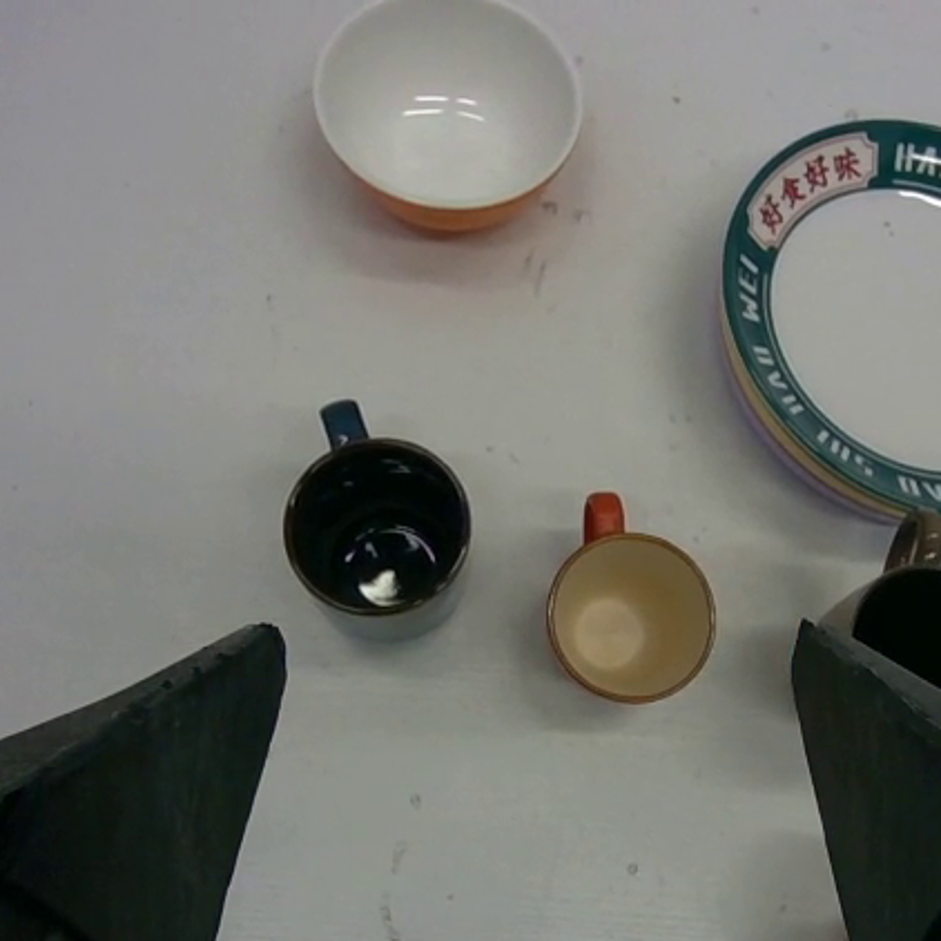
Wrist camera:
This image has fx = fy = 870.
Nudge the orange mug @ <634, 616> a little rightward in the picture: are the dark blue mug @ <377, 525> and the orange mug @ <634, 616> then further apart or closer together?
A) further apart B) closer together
A
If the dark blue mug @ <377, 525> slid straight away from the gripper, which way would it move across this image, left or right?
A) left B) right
A
